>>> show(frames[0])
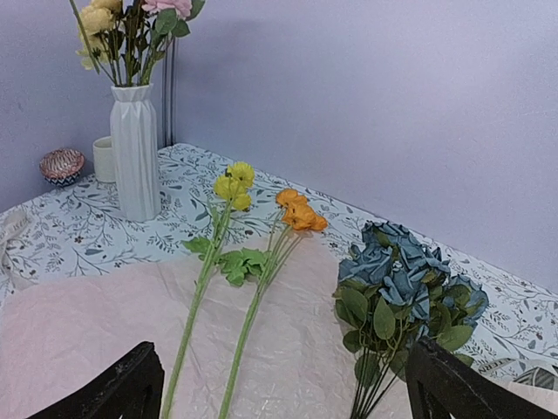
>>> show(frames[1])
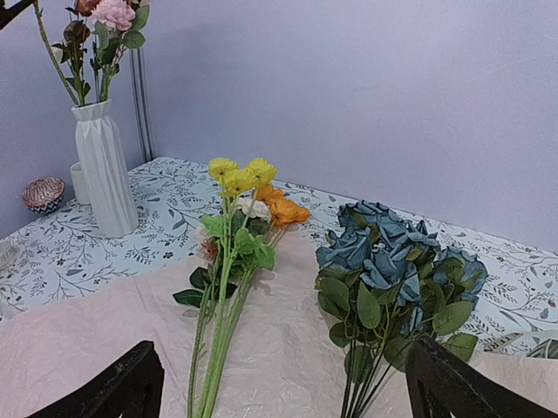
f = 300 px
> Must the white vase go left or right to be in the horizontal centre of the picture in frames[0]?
right
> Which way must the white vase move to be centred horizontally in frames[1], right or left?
right
